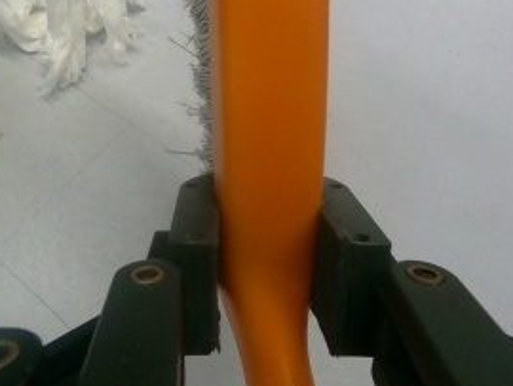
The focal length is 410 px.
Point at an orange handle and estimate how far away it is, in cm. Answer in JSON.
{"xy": [266, 0], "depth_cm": 7.7}
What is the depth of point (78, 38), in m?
0.247
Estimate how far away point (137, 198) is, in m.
0.202
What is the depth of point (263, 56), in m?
0.079
